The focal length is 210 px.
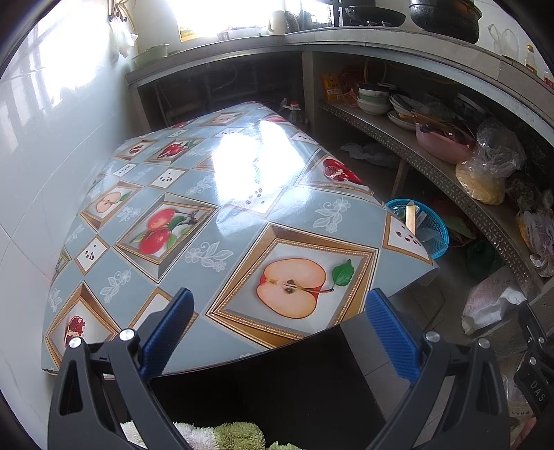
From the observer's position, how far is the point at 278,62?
1166mm

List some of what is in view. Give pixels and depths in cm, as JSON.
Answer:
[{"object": "basket", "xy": [431, 225], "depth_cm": 59.4}, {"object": "table", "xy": [222, 201], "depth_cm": 29.7}]

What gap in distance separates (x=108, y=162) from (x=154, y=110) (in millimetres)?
945

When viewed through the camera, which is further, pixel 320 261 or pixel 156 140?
pixel 156 140

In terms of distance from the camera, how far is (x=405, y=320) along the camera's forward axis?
7.6cm

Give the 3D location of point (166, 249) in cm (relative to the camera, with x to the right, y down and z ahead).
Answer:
(-14.0, 2.1, 24.5)

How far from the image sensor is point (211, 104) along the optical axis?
1.285 m

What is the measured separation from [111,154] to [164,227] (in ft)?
1.866

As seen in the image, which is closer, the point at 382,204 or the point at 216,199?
the point at 382,204

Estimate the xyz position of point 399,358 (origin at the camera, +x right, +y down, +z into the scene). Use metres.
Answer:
(0.051, 0.053, 0.067)

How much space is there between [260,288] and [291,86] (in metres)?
1.653

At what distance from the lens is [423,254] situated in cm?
19.9

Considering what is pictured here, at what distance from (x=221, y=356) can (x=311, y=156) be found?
32.4 centimetres

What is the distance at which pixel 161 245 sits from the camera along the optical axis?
25.1cm

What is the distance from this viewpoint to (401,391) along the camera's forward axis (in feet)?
1.386

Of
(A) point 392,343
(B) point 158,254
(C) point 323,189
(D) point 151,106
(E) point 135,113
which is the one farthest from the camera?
(D) point 151,106

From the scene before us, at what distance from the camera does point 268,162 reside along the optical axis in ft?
1.159

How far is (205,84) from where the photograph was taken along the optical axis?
45.71 inches
